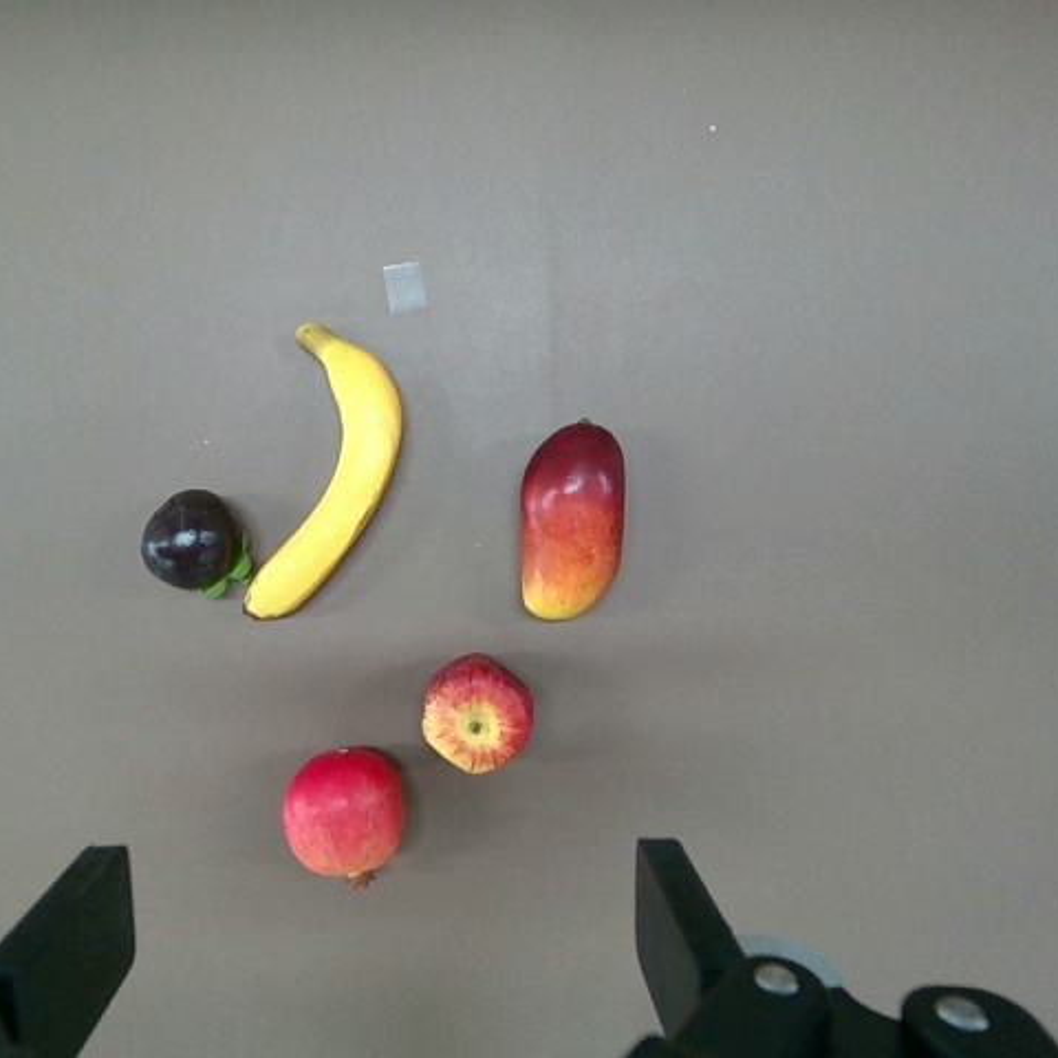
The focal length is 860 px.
What distance separates the small red apple @ (477, 717) from the camera (cm)?
51.1 centimetres

need width of the red streaked fruit @ (576, 483)
Answer in cm.
6.0 centimetres

For a 3 centimetres opening, is the small red apple @ (477, 717) narrow enough? Write 1 for yes and 0 for no.
0

How long is the red streaked fruit @ (576, 483) in reality (cm)?
11.5 centimetres

